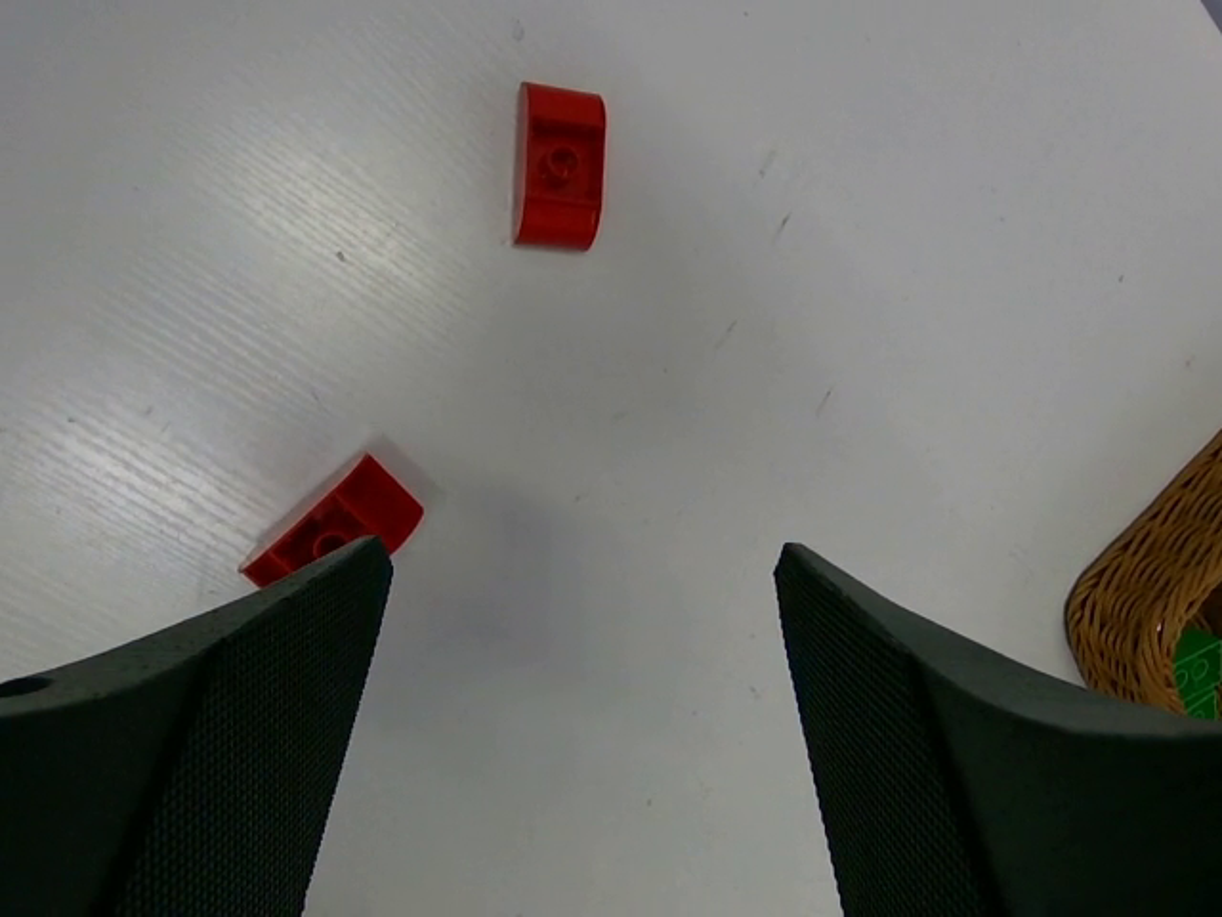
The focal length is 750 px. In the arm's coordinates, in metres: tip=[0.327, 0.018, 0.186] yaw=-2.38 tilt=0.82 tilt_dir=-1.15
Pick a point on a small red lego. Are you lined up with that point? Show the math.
Small red lego: at (562, 123)
Going straight down, the gripper lands at: (456, 457)
Offset right in the image ≈ 0.039 m
Offset up in the image ≈ 0.132 m
Image right, in the arm's axes = (cos(yaw), sin(yaw)) = (cos(-2.38), sin(-2.38)) = (-0.724, -0.690)
Image up, in the arm's axes = (-sin(yaw), cos(yaw)) = (0.690, -0.724)
Move = offset right × image right + offset up × image up = 0.039 × (-0.724, -0.690) + 0.132 × (0.690, -0.724) = (0.063, -0.122) m
New position = tip + move = (0.327, 0.018) + (0.063, -0.122) = (0.390, -0.104) m
Distance to move = √(0.063² + (-0.122)²) = 0.137 m
Lined up (within 0.02 m)? 0.137 ≥ 0.02, so no
